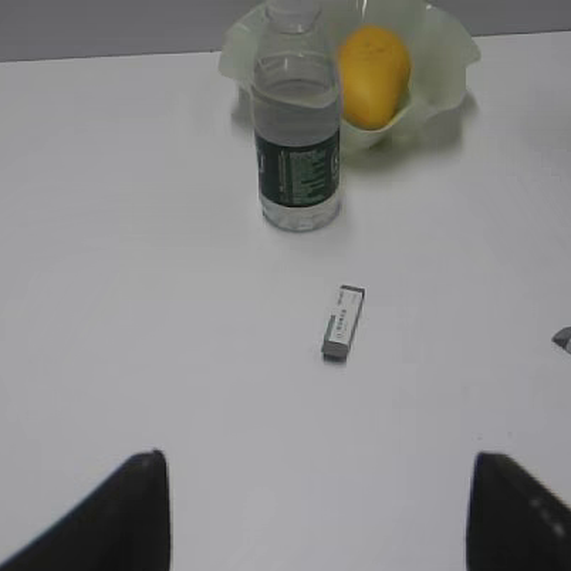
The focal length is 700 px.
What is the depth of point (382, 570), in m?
0.34
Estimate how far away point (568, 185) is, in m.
0.54
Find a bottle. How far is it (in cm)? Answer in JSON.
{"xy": [296, 77], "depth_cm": 43.1}
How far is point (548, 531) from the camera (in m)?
0.09
